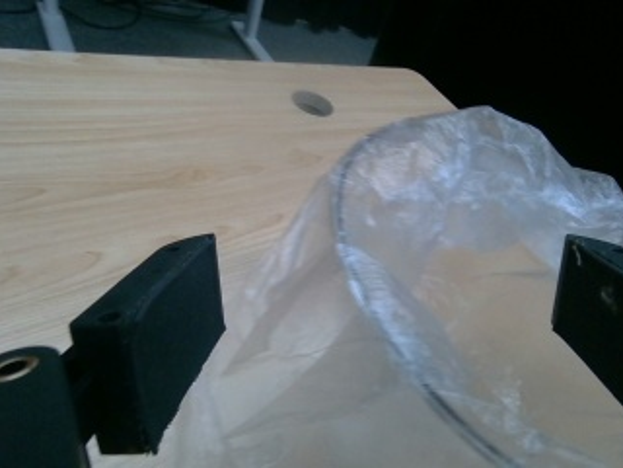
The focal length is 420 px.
[request] Could you tell me how far apart pixel (254, 24) and pixel (28, 299) really are?
[reply] Approx. 1.963 m.
[request] How far would I have to move to get from pixel (92, 285) to pixel (193, 307) in a straight line?
[reply] Approx. 0.206 m.
[request] In this picture, how far from the camera is pixel (28, 299)?
[reply] Approx. 0.248 m.
[request] What is the Euclidean distance between pixel (419, 98) and pixel (279, 77)?
[reply] Approx. 0.211 m.
[request] How far is pixel (92, 285) from where the picture was taken?
[reply] Approx. 0.264 m.
[request] Give the depth of pixel (419, 98) relative to the camera.
[reply] Approx. 0.593 m.
